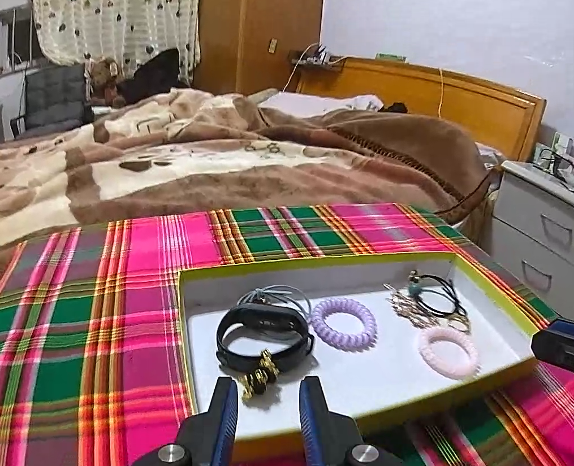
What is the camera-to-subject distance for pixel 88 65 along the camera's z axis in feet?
6.353

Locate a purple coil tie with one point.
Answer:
[344,323]

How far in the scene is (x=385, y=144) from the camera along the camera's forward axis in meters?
1.002

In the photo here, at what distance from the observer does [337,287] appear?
30.7 centimetres

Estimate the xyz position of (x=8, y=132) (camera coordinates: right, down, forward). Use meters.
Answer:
(-1.885, -0.816, 1.777)

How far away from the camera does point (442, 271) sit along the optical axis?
339 millimetres

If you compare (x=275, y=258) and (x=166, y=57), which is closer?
(x=275, y=258)

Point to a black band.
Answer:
(262, 334)

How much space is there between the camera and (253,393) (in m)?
0.194

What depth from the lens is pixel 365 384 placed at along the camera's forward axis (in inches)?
8.35

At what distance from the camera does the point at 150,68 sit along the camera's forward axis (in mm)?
2183

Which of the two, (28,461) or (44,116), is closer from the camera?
(28,461)

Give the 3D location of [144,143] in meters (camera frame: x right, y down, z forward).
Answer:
(-0.436, -0.294, 1.002)

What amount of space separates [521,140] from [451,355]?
1189mm

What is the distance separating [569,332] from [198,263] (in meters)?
0.318

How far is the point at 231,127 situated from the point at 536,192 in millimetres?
1019

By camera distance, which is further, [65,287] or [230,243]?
[230,243]

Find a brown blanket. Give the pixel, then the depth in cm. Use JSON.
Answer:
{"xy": [163, 168], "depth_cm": 74.8}

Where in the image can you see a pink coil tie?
(448, 352)

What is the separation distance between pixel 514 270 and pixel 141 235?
93.8 centimetres

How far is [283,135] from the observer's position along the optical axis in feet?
3.893

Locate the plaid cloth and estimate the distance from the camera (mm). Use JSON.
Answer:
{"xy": [61, 354], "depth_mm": 204}
